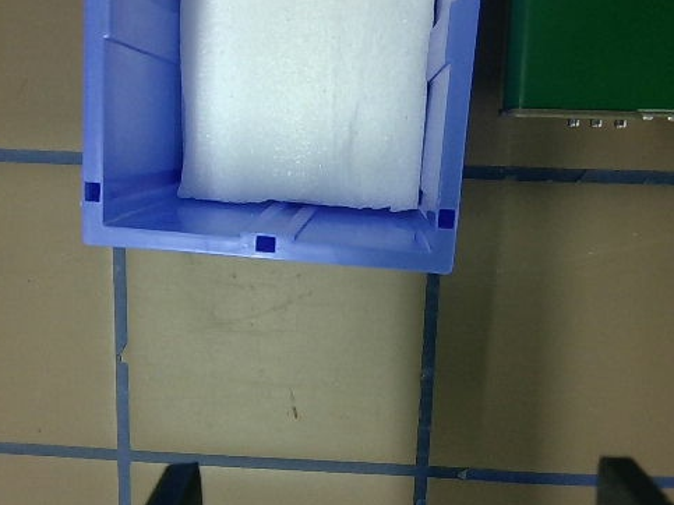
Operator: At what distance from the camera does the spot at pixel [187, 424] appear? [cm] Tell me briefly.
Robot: Around 51.9 centimeters.
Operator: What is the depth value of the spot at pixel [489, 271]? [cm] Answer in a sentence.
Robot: It's about 48.4 centimeters away.
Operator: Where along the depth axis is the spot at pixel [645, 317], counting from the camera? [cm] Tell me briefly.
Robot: 48.4 centimeters or so.
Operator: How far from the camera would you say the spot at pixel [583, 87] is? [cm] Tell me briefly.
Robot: Roughly 38.8 centimeters.
